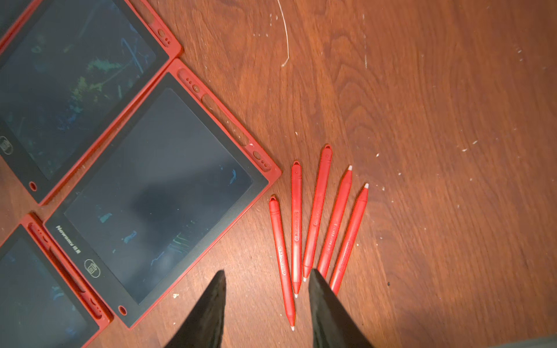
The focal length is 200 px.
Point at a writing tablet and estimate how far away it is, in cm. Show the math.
Position in the image: (173, 181)
Endpoints: (81, 271), (221, 126)
Apparent size = sqrt((221 - 81)**2 + (271 - 126)**2) = 202 px
True size ~ 20.0 cm
Distance from the camera = focal length * true size / apparent size = 200 * 20.0 / 202 = 19.8 cm
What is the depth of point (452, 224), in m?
0.168
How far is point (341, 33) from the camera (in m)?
0.170
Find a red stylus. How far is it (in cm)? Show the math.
Position in the image: (327, 151)
Endpoints: (304, 281), (328, 144)
Apparent size = sqrt((328 - 304)**2 + (281 - 144)**2) = 139 px
True size ~ 11.9 cm
Distance from the camera = focal length * true size / apparent size = 200 * 11.9 / 139 = 17.1 cm
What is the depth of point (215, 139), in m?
0.182
